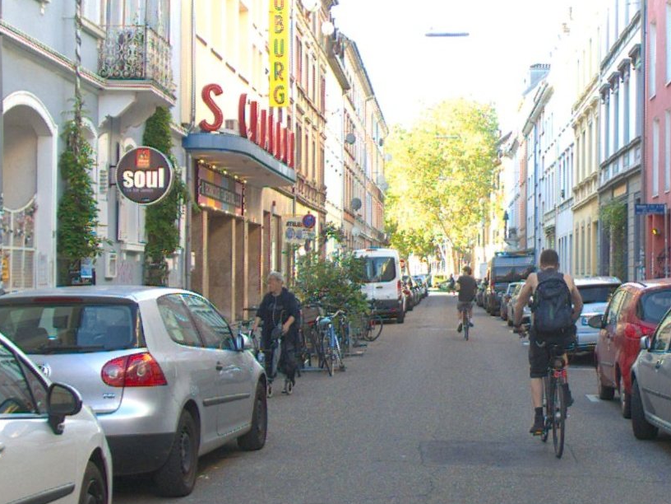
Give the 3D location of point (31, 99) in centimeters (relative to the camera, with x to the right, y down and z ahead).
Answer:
(-432, -207, 1954)

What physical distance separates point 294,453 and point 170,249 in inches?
596

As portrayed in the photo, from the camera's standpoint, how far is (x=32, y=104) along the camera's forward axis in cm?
1953

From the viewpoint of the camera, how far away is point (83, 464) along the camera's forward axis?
669 centimetres

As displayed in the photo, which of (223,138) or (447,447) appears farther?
(223,138)

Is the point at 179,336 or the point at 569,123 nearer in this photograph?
the point at 179,336

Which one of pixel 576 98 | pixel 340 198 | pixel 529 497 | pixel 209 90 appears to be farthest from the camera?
pixel 340 198

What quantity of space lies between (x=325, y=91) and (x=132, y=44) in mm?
42023

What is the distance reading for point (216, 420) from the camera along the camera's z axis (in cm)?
1053

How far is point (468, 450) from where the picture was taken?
39.5 feet

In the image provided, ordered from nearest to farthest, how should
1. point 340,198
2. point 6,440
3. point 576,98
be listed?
point 6,440, point 576,98, point 340,198

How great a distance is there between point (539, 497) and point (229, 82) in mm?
27323

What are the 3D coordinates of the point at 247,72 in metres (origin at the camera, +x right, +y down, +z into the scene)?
(-2.53, -4.94, 39.05)

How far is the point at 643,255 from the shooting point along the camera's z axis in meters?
38.5

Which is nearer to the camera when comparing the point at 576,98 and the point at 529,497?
the point at 529,497

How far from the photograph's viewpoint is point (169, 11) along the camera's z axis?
24933mm

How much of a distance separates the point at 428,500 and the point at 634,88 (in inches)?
1336

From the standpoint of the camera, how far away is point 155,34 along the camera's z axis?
2351 centimetres

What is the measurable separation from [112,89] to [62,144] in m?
2.31

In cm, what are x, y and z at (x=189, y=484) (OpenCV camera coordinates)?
(-104, 159, 967)

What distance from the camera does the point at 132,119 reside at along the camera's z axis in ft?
81.2

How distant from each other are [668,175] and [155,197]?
1657cm

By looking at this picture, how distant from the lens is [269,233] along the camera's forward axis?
45614 mm
